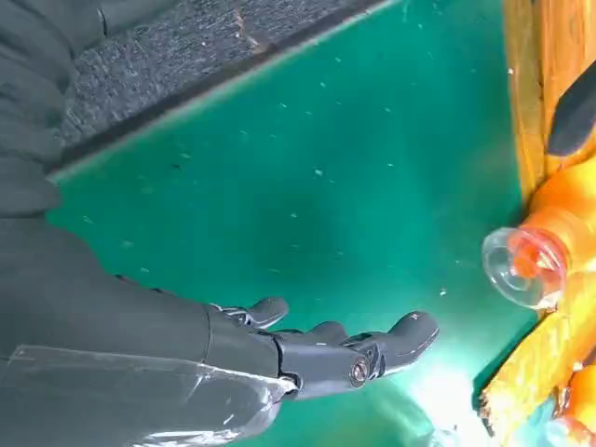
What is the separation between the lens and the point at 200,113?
175mm

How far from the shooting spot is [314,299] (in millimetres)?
240

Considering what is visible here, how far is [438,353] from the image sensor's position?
324mm

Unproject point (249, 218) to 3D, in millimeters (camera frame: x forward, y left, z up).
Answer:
(202, 24, 2)

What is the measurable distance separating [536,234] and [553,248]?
0.049 feet

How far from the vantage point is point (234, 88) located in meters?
0.178

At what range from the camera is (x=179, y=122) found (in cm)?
17.3

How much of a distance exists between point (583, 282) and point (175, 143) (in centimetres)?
44.2

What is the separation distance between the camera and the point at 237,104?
0.597 feet

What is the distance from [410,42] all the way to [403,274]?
0.146 metres

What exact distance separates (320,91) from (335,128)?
0.020 metres

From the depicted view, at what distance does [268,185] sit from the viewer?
201 millimetres

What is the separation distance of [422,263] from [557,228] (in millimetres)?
110

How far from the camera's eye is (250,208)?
0.201 metres

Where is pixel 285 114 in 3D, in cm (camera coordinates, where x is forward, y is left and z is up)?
(19.4, 0.6, 5.2)

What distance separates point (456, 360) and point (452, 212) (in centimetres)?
14.7

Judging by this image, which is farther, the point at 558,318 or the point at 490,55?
the point at 558,318

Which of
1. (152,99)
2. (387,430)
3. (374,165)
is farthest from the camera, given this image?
(387,430)

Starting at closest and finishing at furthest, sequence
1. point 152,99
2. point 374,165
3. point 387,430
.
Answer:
point 152,99
point 374,165
point 387,430

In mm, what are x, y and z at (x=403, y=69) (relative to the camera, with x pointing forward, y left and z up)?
(218, -58, 85)

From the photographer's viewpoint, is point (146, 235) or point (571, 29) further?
point (571, 29)

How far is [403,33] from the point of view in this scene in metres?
0.210

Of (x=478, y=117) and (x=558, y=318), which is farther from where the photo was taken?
(x=558, y=318)
